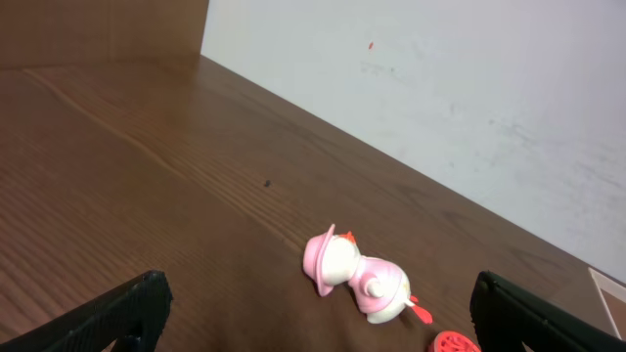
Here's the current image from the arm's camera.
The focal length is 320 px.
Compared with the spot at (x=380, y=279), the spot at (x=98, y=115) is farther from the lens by 12.4 cm.
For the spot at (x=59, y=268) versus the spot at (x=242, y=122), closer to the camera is the spot at (x=59, y=268).
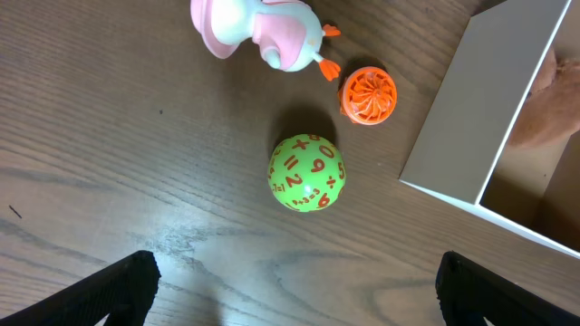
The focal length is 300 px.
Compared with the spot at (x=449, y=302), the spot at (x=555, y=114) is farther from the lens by 14.7 cm.
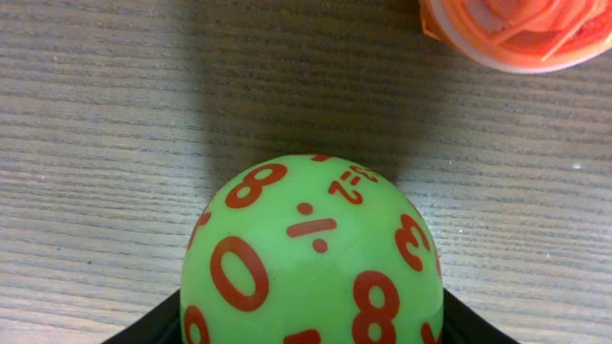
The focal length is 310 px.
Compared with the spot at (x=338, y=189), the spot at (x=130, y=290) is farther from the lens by 5.9 cm.
